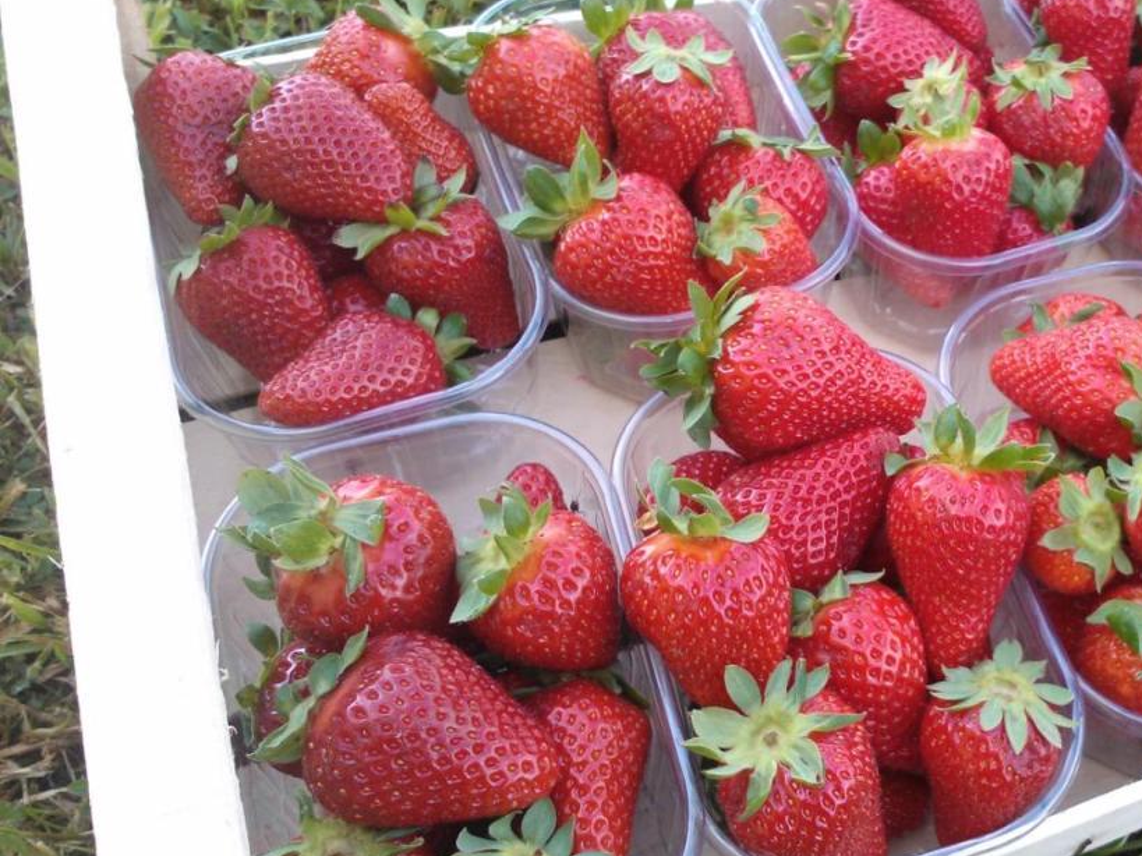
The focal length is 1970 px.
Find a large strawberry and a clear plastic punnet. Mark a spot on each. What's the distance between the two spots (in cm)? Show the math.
Large strawberry: at (778, 374), depth ≈ 44.3 cm
Clear plastic punnet: at (1007, 625), depth ≈ 46.5 cm
Gap in the image plane ≈ 8.0 cm
Depth gap = 46.5 − 44.3 = 2.2 cm
Straight-line distance = √(gap in the image plane² + depth gap²) = √(8.0² + 2.2²) = 8.3 cm
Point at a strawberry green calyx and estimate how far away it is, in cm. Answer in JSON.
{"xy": [767, 729], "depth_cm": 41.1}
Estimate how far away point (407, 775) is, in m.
0.40
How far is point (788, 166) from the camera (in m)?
0.51
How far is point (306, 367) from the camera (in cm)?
47.0
